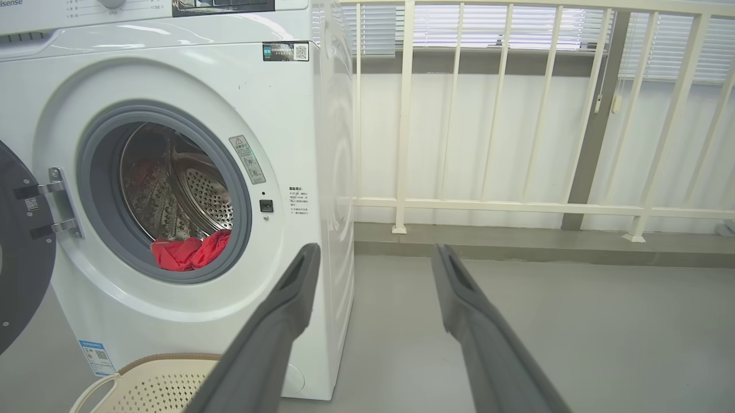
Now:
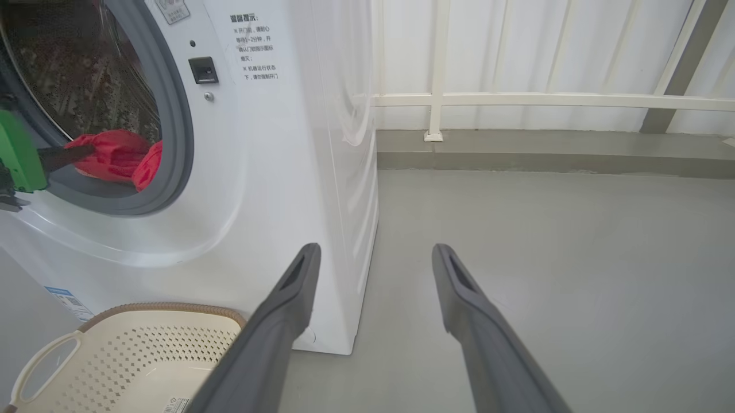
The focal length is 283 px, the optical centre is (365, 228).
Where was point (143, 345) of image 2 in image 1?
[159, 392]
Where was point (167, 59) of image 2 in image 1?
[246, 198]
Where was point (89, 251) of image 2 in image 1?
[142, 309]
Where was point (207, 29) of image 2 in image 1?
[274, 188]
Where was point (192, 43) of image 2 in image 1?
[263, 193]
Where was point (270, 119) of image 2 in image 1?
[300, 232]
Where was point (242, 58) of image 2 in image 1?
[291, 204]
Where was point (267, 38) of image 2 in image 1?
[305, 197]
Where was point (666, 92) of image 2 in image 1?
[569, 201]
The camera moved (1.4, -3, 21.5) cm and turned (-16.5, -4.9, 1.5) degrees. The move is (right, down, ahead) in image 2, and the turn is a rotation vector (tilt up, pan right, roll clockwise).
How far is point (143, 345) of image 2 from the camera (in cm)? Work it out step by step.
In image 1: (159, 392)
Lens distortion: small
Without the rotation = (159, 392) rotated by (16.5, 4.9, -1.5) degrees = (216, 295)
Shift in x = 216 − 143 = 73 px
Pixels from centre = 216 − 365 = -149 px
Depth = (focal length × move right − pixels from centre × move ahead) / shift = (283 × 1.4 − (-149) × 21.5) / 73 = (396.2 − (-3203.5)) / 73 = 3599.7 / 73 = 49.3 cm
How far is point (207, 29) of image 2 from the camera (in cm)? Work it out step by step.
In image 1: (274, 188)
Lens distortion: small
Without the rotation = (274, 188) rotated by (16.5, 4.9, -1.5) degrees = (291, 103)
Shift in x = 291 − 207 = 84 px
Pixels from centre = 291 − 365 = -74 px
Depth = (focal length × move right − pixels from centre × move ahead) / shift = (283 × 1.4 − (-74) × 21.5) / 84 = (396.2 − (-1591)) / 84 = 1987.2 / 84 = 23.7 cm
